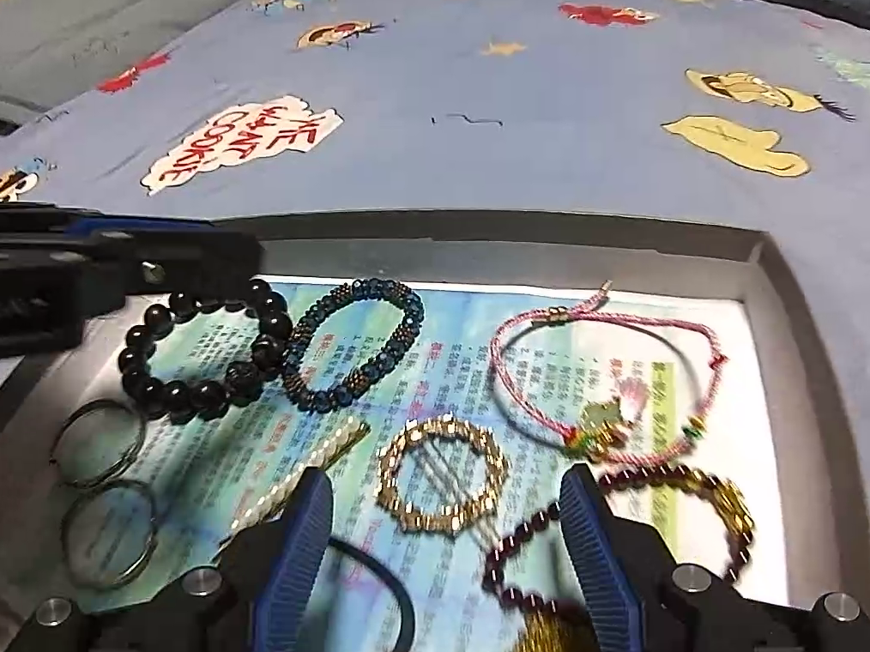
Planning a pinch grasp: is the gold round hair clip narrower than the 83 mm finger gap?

yes

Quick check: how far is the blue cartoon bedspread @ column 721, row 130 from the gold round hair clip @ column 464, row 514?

approximately 311 mm

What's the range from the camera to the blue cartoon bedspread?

approximately 301 mm

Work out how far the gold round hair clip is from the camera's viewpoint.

approximately 148 mm

